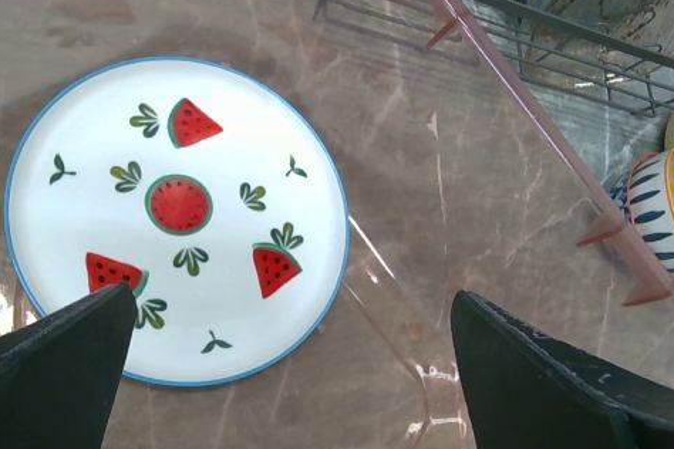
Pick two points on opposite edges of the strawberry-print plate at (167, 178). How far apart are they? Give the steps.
Actual size ≈ 20.8 cm
Edges: (38, 117), (320, 319)
Size in pixels = sqrt((320 - 38)^2 + (319 - 117)^2) = 347 px
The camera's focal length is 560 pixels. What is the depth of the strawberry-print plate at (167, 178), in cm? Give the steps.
Depth = focal length * actual size / size in pixels = 560 * 20.8 / 347 = 33.6 cm
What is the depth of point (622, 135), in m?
0.557
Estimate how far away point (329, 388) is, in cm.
36.5
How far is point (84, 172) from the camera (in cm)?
32.8
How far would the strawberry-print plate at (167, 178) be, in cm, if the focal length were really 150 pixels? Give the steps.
Depth = focal length * actual size / size in pixels = 150 * 20.8 / 347 = 9.0 cm
